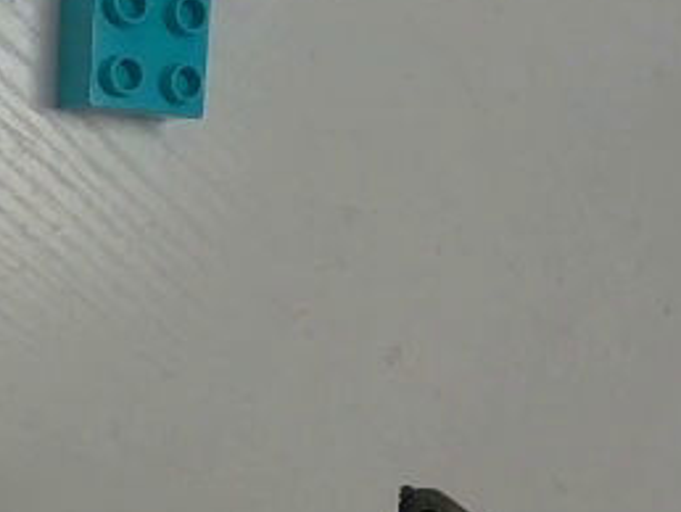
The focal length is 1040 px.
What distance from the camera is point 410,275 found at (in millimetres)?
336

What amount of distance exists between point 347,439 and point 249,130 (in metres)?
0.10

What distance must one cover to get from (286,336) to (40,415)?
79 millimetres

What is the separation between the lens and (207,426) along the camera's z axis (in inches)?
11.52

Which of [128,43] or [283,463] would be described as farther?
[283,463]

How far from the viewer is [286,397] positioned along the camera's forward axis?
30.9 centimetres

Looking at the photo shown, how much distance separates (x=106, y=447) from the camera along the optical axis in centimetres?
27.3

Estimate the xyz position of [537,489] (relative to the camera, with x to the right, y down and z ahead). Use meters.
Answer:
(0.072, 0.086, 0.384)

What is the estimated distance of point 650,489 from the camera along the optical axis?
16.82 inches

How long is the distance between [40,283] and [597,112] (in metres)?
0.21

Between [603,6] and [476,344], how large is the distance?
123mm

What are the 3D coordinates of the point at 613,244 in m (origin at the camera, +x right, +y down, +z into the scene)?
(0.098, -0.003, 0.396)

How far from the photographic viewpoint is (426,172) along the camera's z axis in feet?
1.10

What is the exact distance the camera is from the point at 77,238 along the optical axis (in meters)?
0.26

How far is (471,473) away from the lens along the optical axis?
0.36 m

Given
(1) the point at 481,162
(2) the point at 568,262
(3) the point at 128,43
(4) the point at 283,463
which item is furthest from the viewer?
(2) the point at 568,262

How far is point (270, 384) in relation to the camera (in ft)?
1.00

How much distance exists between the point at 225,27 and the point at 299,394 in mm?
107

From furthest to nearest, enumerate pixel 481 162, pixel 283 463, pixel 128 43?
pixel 481 162 > pixel 283 463 > pixel 128 43

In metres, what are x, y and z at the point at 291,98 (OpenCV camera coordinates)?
(-0.014, -0.044, 0.301)

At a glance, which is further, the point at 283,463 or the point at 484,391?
the point at 484,391

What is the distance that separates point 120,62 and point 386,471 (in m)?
0.16

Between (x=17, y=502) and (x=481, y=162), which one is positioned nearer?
(x=17, y=502)
